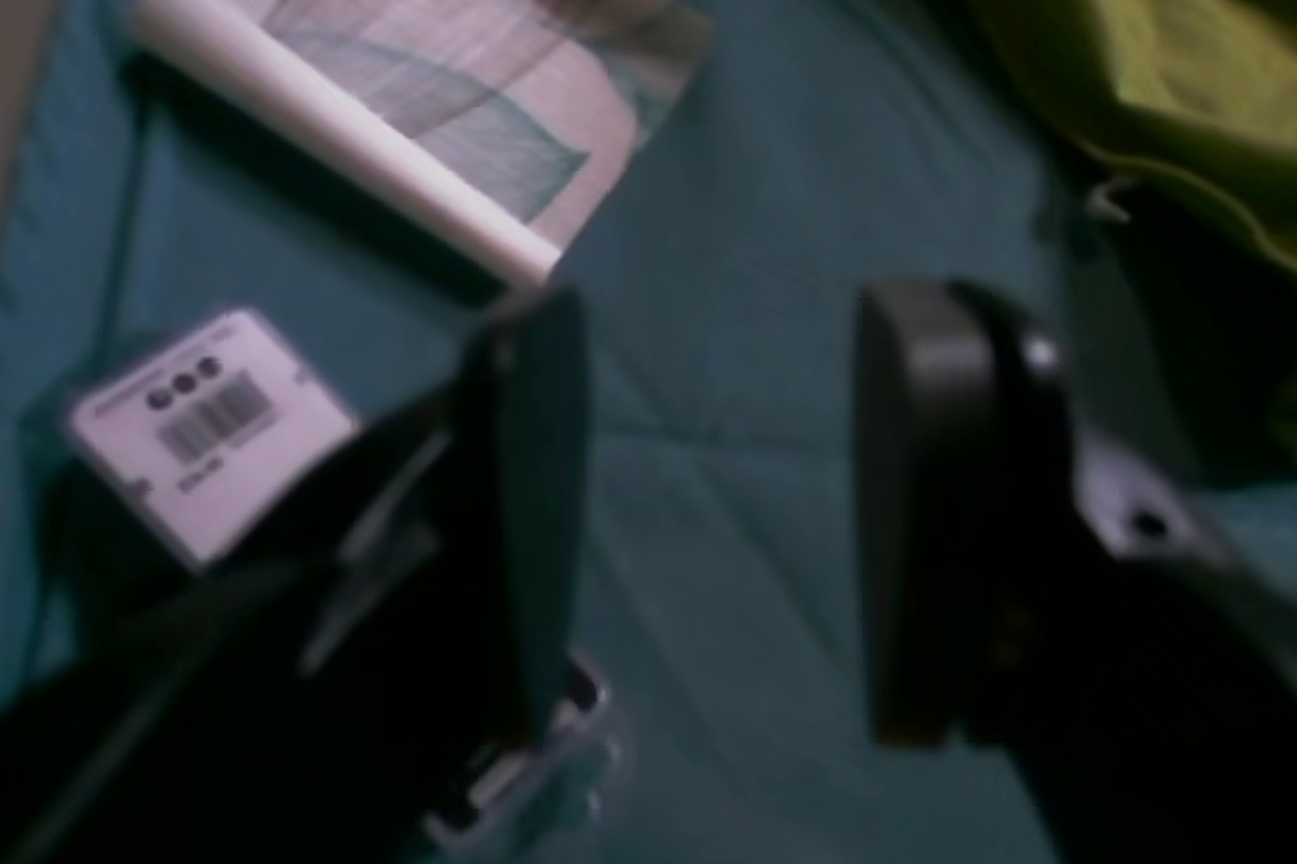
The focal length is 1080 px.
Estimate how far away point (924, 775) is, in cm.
27.0
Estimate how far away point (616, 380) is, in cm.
28.2
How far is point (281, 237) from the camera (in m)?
0.271
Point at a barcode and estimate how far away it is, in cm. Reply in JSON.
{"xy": [235, 404], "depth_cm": 23.8}
